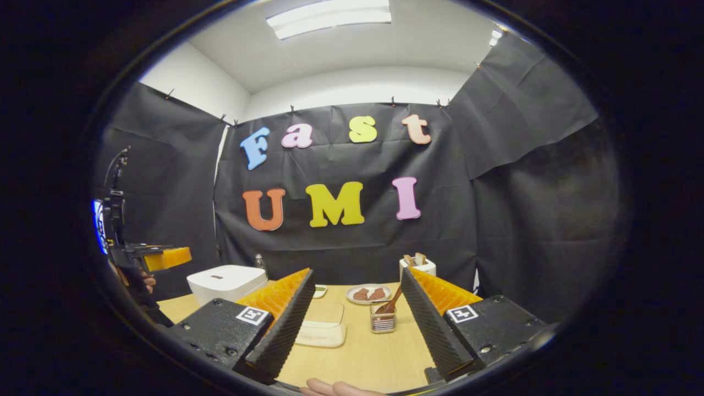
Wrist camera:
**Question:** Would you say the cream lidded rectangular box at (x=323, y=325) sits under 20 centimetres away from the camera?
**Answer:** No

**Question:** How distant is the cream lidded rectangular box at (x=323, y=325) from the closed white rice cooker at (x=226, y=281)?
**Answer:** About 35.3 centimetres

**Question:** What is the true 3D distance from the spot at (x=219, y=213) to the spot at (x=385, y=126)?
**Answer:** About 144.7 centimetres

**Question:** Which sits closer to the camera, the closed white rice cooker at (x=226, y=281) or the spot at (x=385, y=126), in this frame?
**Answer:** The closed white rice cooker at (x=226, y=281)

**Question:** Work out how far the spot at (x=368, y=232) is from the camera's viewpoint.
**Answer:** About 109.7 centimetres

